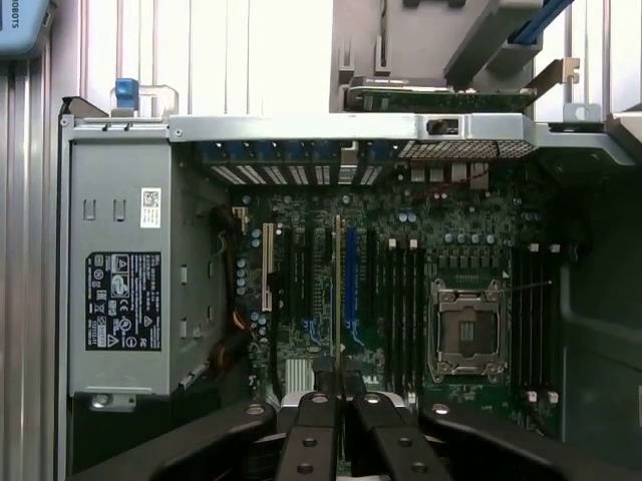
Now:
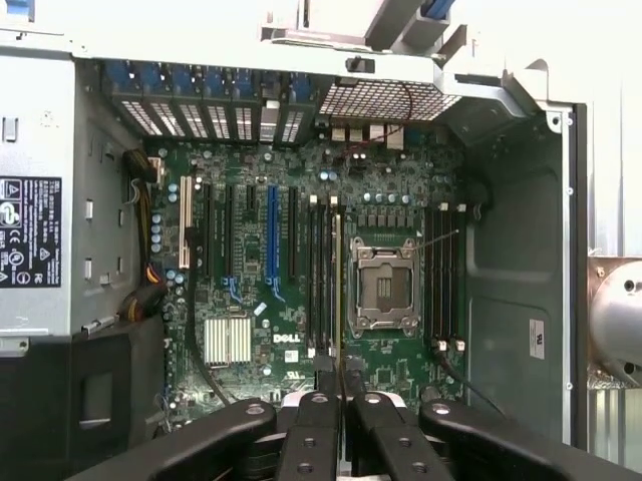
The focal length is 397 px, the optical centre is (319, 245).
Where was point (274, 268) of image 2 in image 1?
[352, 310]
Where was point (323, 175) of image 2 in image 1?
[402, 217]
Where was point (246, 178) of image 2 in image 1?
[324, 221]
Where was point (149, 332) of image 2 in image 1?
[235, 376]
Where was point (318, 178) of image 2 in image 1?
[397, 219]
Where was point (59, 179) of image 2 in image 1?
[159, 253]
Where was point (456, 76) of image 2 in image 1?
[550, 125]
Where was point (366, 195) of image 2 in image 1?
[448, 236]
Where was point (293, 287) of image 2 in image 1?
[372, 328]
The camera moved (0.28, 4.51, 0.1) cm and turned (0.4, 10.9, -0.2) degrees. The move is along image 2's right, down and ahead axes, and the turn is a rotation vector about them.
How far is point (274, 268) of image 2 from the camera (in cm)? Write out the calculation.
In image 1: (352, 310)
Lens distortion: small
Corrected for the turn = (352, 310) rotated by (-0.4, -10.9, 0.2) degrees = (276, 313)
Shift in y = 313 − 268 = 45 px
Pixels from centre = 313 − 245 = 68 px
Depth = (focal length × move down − pixels from centre × move ahead) / shift = (397 × 4.51 − 68 × 0.1) / 45 = (1790.47 − 6.8) / 45 = 1783.67 / 45 = 39.6 cm
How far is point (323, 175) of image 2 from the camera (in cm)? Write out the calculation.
In image 1: (402, 217)
Lens distortion: small
Corrected for the turn = (402, 217) rotated by (-0.4, -10.9, 0.2) degrees = (325, 221)
Shift in y = 221 − 175 = 46 px
Pixels from centre = 221 − 245 = -24 px
Depth = (focal length × move down − pixels from centre × move ahead) / shift = (397 × 4.51 − (-24) × 0.1) / 46 = (1790.47 − (-2.4)) / 46 = 1792.87 / 46 = 39.0 cm
